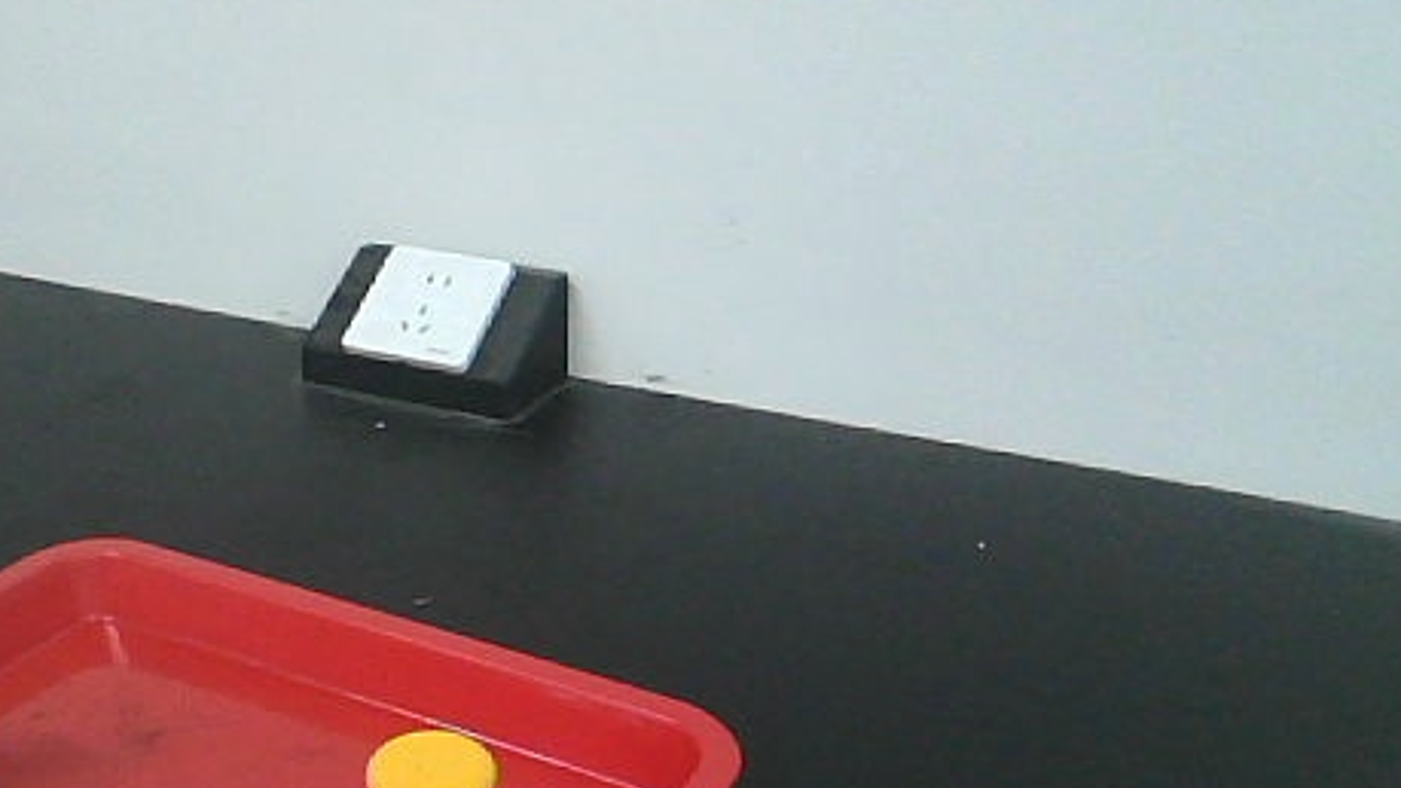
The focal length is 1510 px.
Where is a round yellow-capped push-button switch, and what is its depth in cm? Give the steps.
Location: (431, 771)
Endpoints: (371, 787), (492, 757)
Apparent size = √((492 - 371)² + (787 - 757)²) = 125 px
True size ≈ 3.8 cm
Distance from the camera = focal length · true size / apparent size = 1510 · 3.8 / 125 = 45.9 cm
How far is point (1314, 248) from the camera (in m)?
0.759
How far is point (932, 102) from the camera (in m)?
0.809
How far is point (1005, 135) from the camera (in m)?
0.800
